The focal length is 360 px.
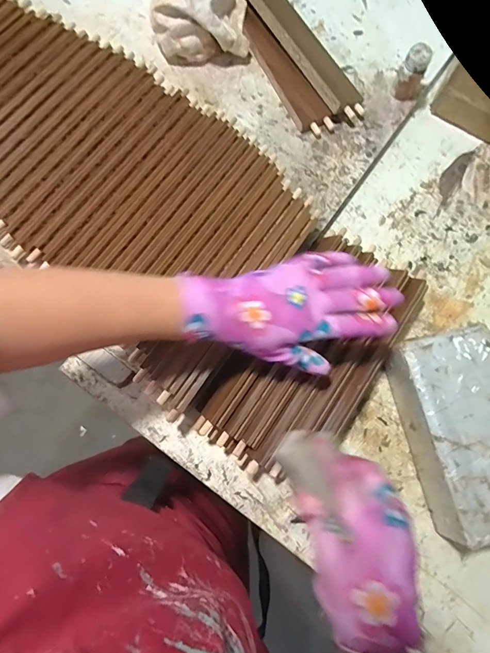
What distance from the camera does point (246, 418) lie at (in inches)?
14.84

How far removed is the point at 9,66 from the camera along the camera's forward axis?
1.521 ft

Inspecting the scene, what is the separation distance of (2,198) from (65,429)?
1070 mm

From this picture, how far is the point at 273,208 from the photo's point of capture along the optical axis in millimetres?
410

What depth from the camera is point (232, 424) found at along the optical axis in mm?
376

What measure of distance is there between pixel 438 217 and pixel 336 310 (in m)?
0.27

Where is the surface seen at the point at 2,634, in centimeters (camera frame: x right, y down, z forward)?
(-9.7, 12.3, 14.4)

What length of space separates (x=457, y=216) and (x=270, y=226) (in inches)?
10.80

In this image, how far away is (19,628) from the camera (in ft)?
0.49

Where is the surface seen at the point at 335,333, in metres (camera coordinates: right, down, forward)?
(0.083, 0.007, 0.333)

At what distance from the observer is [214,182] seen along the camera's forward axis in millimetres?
419

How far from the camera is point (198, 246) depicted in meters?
0.40

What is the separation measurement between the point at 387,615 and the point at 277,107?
56.2 centimetres

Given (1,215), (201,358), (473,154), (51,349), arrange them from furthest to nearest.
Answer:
1. (473,154)
2. (1,215)
3. (201,358)
4. (51,349)

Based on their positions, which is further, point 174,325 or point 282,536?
point 282,536

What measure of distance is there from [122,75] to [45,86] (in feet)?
0.32

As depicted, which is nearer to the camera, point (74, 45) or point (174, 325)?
point (174, 325)

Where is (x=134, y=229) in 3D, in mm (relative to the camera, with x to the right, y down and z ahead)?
(-125, -109, 406)

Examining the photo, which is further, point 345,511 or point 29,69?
point 29,69

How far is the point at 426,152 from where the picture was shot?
51.0 cm

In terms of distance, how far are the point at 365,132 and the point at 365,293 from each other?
290mm

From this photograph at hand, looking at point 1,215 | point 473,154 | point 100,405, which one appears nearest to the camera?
point 1,215

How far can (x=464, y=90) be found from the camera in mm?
473
